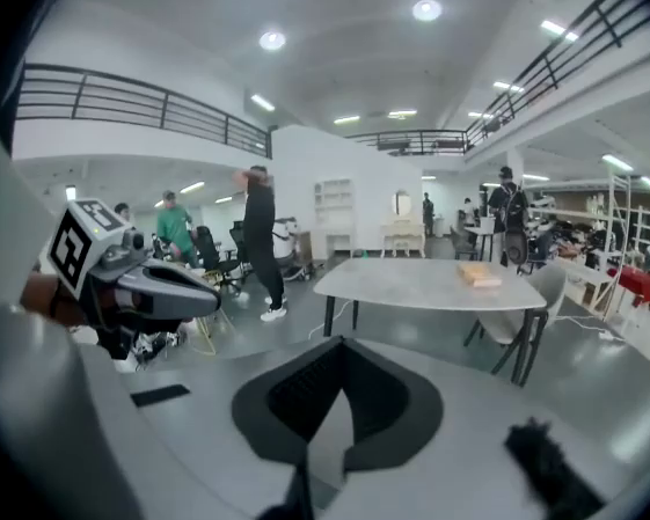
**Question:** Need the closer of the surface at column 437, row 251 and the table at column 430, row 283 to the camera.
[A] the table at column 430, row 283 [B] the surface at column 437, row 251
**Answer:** A

